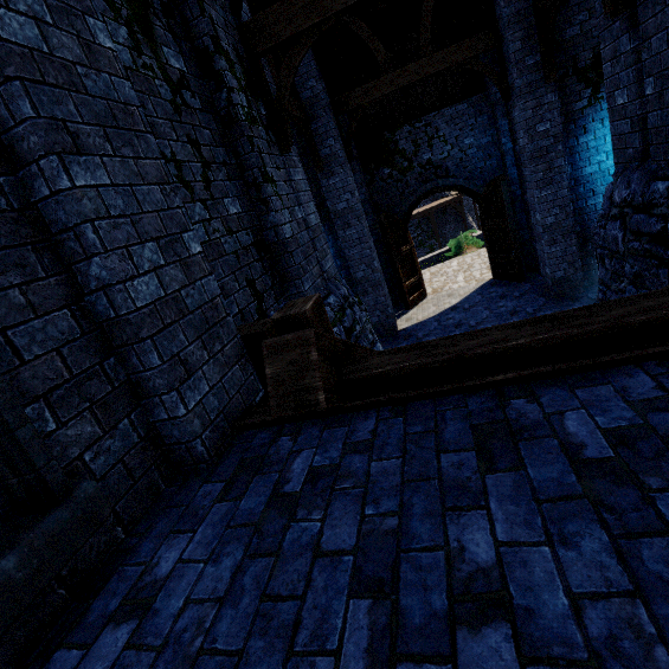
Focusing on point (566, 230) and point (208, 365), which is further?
point (566, 230)

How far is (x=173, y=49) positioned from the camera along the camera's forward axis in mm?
3845

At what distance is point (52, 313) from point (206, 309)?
1.03 meters

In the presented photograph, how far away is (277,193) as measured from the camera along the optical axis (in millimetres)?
4935

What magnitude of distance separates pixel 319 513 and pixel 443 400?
104 cm

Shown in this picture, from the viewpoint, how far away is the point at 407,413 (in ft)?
8.01

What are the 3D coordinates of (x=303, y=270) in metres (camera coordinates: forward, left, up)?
(5.21, 0.43, 0.90)

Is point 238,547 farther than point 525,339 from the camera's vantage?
No

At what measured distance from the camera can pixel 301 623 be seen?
4.73ft

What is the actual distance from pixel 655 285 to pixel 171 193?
5423 millimetres

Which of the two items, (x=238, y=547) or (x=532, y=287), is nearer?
(x=238, y=547)

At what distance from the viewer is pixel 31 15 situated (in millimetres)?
2007

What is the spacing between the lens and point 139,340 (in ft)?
7.61

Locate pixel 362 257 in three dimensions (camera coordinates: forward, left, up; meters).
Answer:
(11.15, -0.84, 2.31)

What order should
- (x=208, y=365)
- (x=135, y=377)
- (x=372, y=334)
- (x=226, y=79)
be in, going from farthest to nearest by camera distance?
(x=372, y=334) → (x=226, y=79) → (x=208, y=365) → (x=135, y=377)

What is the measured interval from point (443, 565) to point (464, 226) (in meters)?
37.1

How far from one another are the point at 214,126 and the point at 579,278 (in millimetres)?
9968

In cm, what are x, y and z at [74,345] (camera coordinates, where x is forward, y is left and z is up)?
(216, 150, -6)

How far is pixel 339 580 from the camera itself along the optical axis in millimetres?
1546

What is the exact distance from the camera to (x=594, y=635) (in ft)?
3.72

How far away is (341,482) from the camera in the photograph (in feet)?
6.75

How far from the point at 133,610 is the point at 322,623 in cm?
94

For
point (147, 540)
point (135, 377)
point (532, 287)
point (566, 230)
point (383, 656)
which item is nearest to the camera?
point (383, 656)
